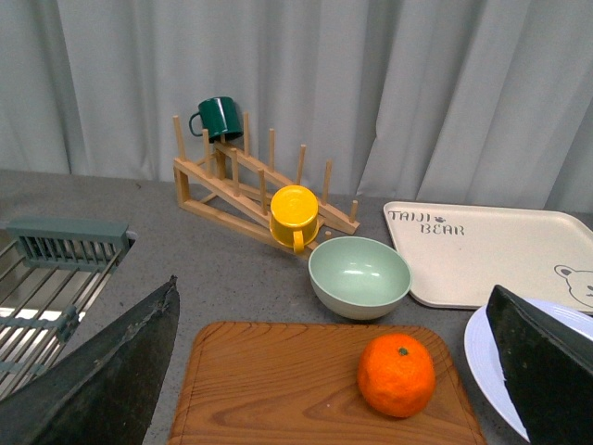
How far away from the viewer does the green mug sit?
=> 677 millimeters or so.
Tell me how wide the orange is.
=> My estimate is 73 millimeters.
